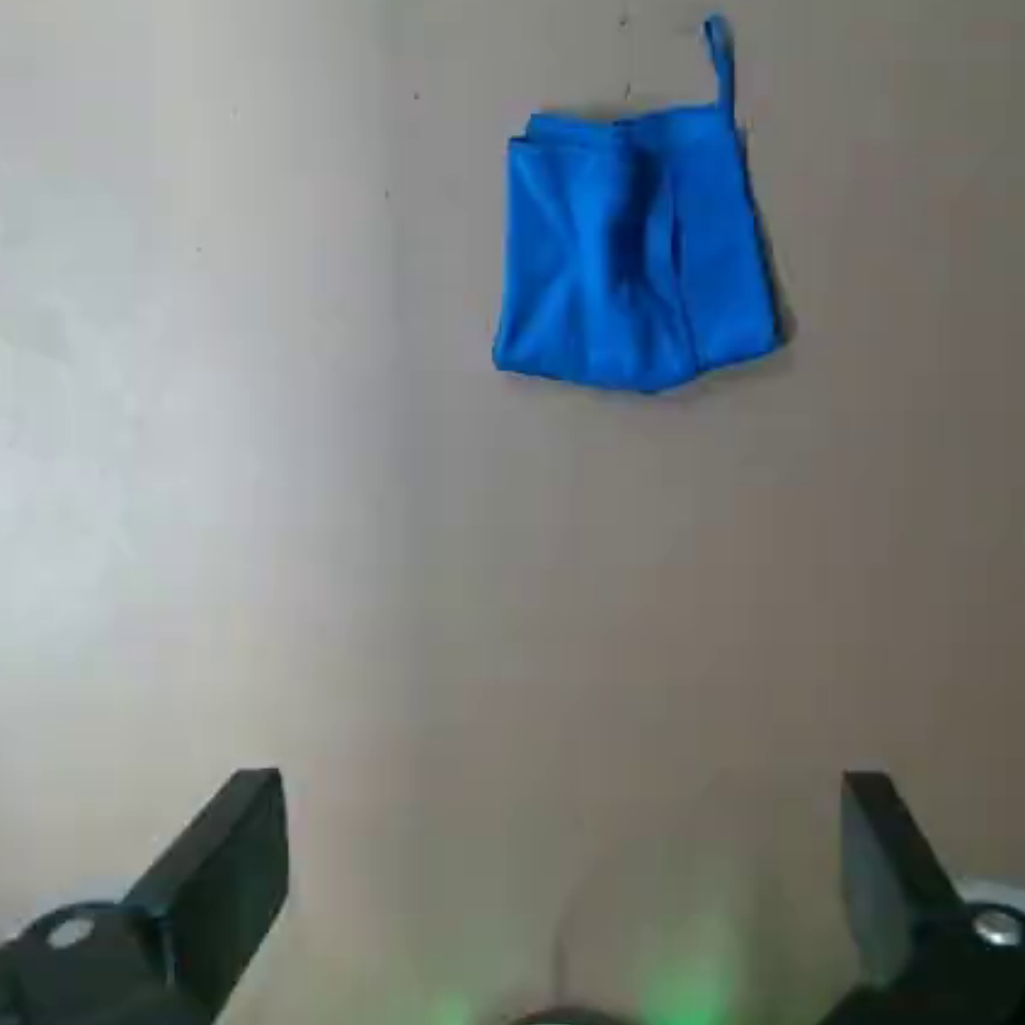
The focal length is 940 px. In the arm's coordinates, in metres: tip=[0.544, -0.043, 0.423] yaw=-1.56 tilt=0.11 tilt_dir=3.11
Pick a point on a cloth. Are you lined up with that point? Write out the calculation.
Cloth: at (636, 272)
Where the gripper would land: (611, 388)
Gap right in the image: about 0.016 m
Gap up in the image: about 0.066 m
Image right, in the arm's axes = (cos(yaw), sin(yaw)) = (cos(-1.56), sin(-1.56)) = (0.011, -1.000)
Image up, in the arm's axes = (-sin(yaw), cos(yaw)) = (1.000, 0.011)
Move = gap right * image right + gap up * image up = 0.016 * (0.011, -1.000) + 0.066 * (1.000, 0.011) = (0.066, -0.015) m
Target = tip + move = (0.544, -0.043) + (0.066, -0.015) = (0.610, -0.058) m
Distance to move = sqrt(0.066^2 + (-0.015)^2) = 0.068 m
Lined up (within 0.02 m)? 0.068 >= 0.02, so no
